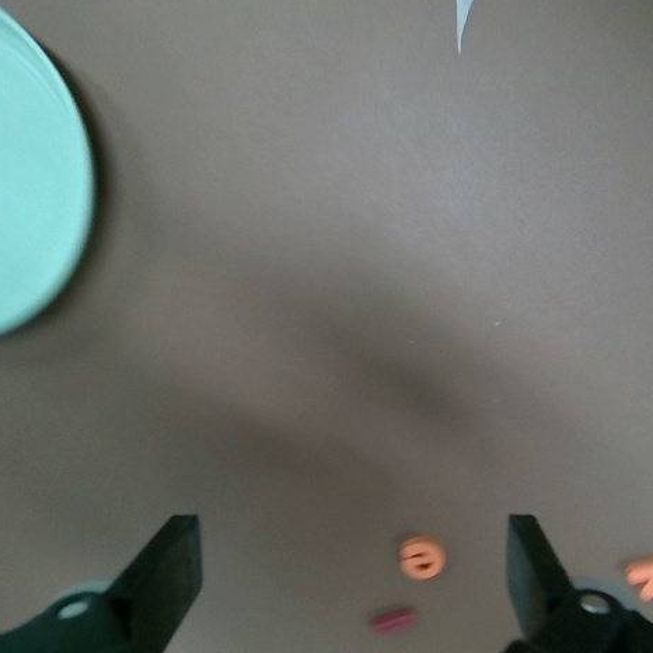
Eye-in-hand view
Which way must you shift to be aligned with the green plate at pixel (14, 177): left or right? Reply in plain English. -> To grasp the green plate at pixel (14, 177), the jaws have to slide left.
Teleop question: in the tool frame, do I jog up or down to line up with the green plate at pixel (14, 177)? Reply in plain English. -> To aim directly at the green plate at pixel (14, 177), the end effector must shift, in its own frame, up.
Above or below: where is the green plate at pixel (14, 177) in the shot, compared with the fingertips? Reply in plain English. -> In the shot, the green plate at pixel (14, 177) is above the fingertips.
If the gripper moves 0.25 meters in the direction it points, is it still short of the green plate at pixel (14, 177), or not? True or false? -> False.
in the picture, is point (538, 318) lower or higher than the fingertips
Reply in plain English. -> In the picture, point (538, 318) appears higher than the fingertips.
